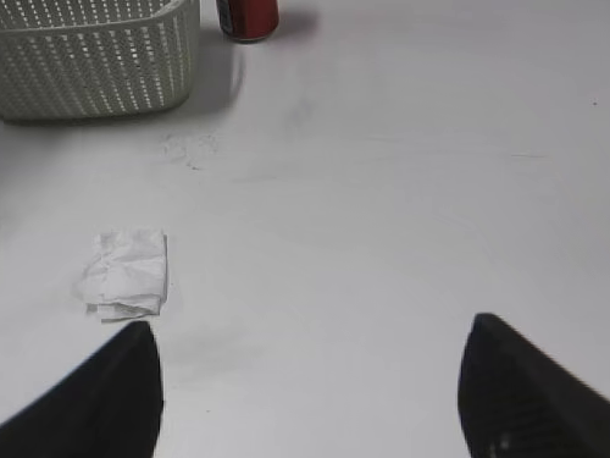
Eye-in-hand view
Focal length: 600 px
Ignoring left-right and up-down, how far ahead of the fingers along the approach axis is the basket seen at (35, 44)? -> Estimated 33.9 cm.
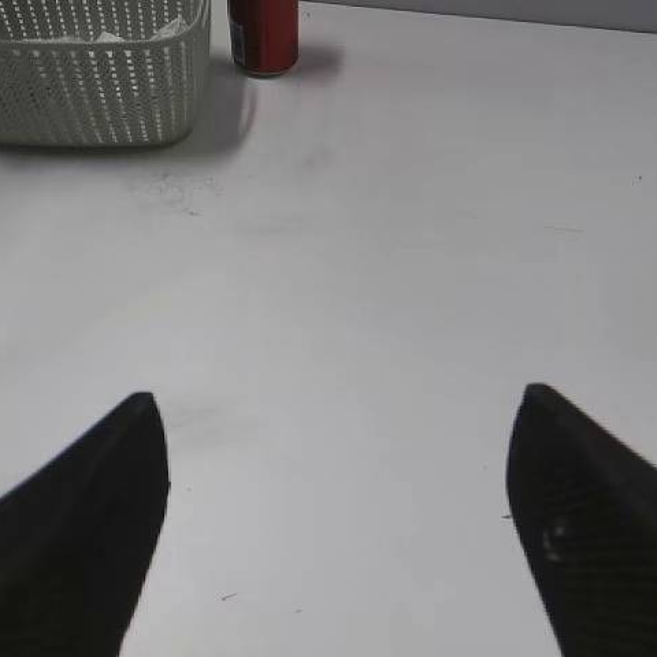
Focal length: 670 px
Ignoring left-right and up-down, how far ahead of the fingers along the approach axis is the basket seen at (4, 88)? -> Estimated 35.1 cm.
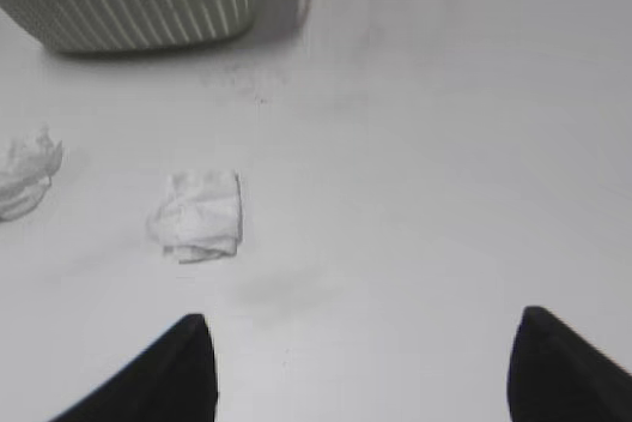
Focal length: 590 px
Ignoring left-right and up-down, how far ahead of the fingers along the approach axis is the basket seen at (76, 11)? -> Estimated 34.7 cm.
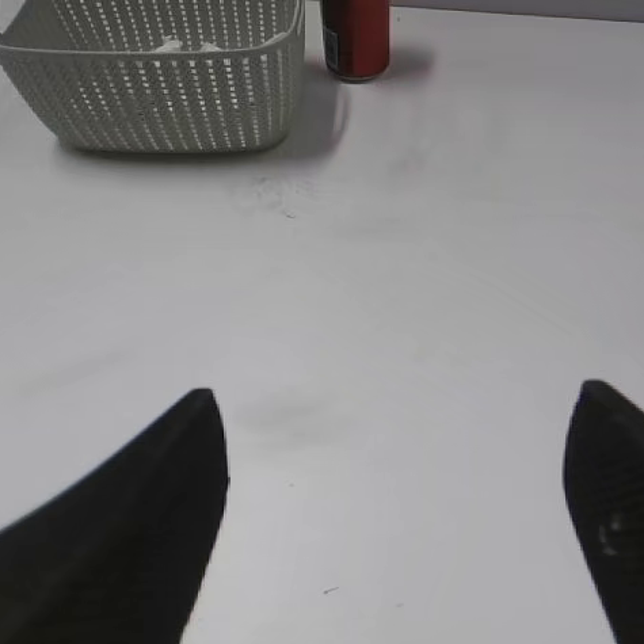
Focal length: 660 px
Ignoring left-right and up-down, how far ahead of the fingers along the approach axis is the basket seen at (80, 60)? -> Estimated 34.4 cm.
